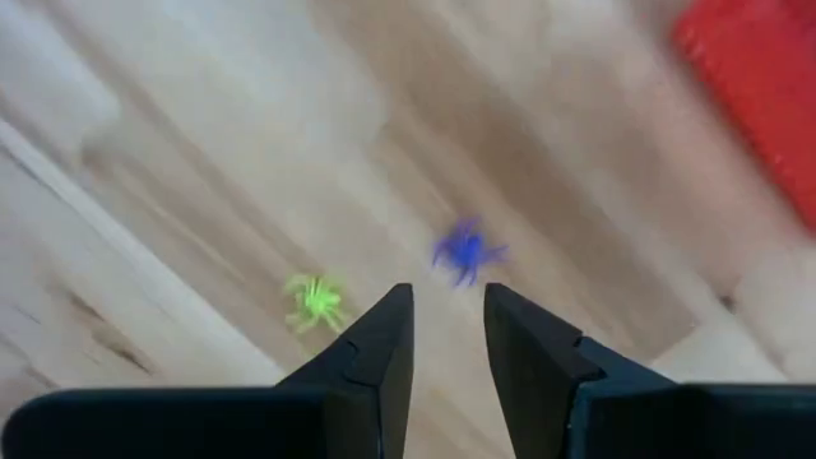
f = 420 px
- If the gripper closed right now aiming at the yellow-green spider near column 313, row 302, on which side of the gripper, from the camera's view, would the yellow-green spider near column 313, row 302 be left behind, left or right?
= left
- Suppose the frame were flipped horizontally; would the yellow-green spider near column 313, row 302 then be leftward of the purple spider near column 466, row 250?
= no
